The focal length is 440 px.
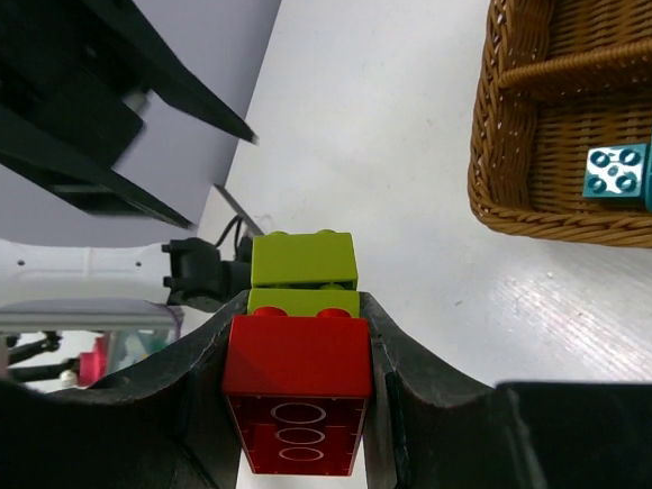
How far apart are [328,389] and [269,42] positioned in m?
0.77

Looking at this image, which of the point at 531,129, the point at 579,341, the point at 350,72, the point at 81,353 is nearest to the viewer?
the point at 579,341

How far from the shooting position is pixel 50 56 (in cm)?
19.7

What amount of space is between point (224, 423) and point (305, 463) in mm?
49

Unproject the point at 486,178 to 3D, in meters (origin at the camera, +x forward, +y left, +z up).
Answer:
(0.302, -0.109, 0.045)

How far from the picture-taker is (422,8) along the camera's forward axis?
456 mm

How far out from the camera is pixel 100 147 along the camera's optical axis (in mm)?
231

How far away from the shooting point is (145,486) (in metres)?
0.06

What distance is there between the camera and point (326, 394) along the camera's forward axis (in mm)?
96

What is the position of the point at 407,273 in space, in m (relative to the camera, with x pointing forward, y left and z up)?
(0.435, -0.080, -0.029)

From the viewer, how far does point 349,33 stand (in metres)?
0.56

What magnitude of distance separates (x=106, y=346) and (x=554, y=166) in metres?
1.44

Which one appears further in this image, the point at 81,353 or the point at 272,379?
the point at 81,353

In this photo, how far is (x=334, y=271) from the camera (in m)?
0.14

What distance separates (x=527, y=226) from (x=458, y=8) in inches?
10.14

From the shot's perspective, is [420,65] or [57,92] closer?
[57,92]

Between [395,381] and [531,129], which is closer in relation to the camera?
[395,381]

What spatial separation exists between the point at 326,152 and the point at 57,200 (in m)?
0.47

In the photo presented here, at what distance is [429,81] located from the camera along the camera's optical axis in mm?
436

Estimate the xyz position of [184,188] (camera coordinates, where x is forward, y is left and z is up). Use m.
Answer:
(0.843, 0.271, 0.108)

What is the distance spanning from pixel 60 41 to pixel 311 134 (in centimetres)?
42.2

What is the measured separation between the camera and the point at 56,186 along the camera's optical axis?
8.07 inches

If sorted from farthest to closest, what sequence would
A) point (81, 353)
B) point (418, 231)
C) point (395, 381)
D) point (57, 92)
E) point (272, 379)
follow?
point (81, 353), point (418, 231), point (57, 92), point (272, 379), point (395, 381)
